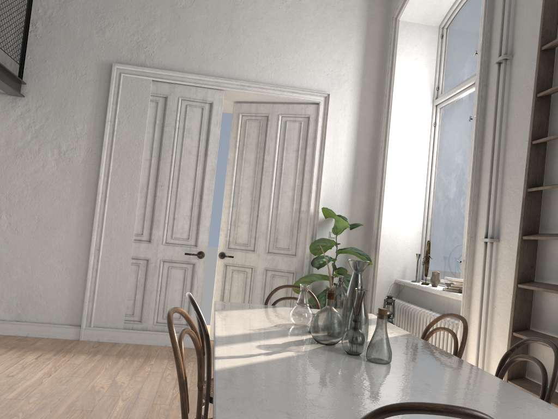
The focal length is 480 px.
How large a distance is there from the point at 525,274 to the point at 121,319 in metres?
3.97

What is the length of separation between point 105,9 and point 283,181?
268 cm

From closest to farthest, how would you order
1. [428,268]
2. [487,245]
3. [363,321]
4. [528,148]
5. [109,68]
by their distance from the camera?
[363,321], [528,148], [487,245], [428,268], [109,68]

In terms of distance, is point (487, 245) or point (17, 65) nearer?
point (487, 245)

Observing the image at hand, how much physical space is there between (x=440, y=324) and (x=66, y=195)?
387 centimetres

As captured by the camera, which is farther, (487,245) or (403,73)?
(403,73)

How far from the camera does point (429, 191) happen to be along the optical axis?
5169mm

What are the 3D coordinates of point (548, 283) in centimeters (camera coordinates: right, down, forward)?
(137, 36, 246)

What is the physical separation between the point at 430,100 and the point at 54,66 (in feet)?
13.2

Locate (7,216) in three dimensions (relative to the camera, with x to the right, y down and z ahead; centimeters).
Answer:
(-280, 3, 498)

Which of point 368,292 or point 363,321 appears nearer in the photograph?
point 363,321

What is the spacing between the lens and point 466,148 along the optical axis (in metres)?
4.53

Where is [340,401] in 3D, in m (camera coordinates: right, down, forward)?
(0.18, 0.54, 1.40)

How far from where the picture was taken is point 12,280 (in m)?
4.96

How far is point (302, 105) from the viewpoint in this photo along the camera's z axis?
18.1 ft

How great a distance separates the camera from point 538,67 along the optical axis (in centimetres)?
261

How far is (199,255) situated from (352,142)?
2.13 m

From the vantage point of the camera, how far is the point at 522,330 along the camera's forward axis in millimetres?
2578

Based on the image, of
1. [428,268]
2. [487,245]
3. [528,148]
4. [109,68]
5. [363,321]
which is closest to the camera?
[363,321]

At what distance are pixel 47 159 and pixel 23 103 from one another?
63 cm

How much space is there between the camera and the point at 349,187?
17.9 feet

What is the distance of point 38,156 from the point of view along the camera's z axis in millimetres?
5046

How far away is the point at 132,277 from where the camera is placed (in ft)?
16.9
